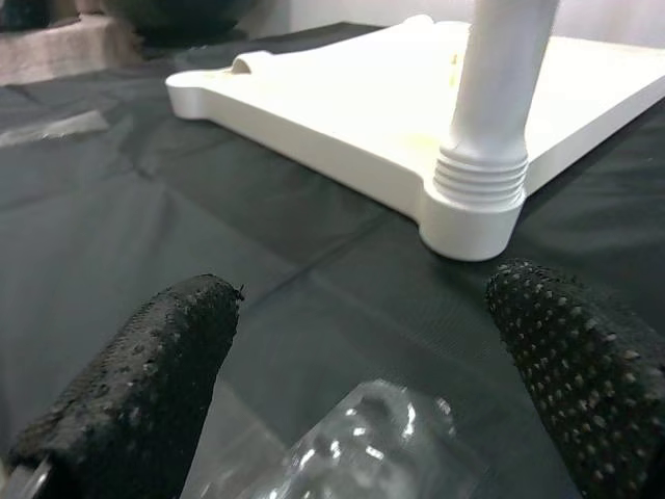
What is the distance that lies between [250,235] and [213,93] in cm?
21.6

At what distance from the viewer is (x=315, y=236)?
243 mm

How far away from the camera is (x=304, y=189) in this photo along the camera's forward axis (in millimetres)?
288

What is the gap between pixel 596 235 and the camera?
0.777ft

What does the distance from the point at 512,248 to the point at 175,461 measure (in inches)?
8.10

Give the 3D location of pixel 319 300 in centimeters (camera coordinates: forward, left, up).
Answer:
(19.9, 0.9, -2.7)

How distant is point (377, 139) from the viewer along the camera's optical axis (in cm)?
30.0

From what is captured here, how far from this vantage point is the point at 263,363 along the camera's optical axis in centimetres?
16.9

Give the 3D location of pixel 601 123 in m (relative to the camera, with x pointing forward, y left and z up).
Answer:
(0.324, -0.202, 0.093)

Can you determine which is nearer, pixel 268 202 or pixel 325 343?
pixel 325 343

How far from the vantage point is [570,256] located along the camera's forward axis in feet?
0.73

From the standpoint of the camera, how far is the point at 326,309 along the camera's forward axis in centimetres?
19.4

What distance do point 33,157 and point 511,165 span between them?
0.36 metres

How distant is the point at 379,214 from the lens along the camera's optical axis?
0.859 ft

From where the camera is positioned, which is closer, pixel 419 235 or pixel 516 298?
pixel 516 298

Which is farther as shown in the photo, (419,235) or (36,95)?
(36,95)

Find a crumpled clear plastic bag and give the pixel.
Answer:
[364,442]

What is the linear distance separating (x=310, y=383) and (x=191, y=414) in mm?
92
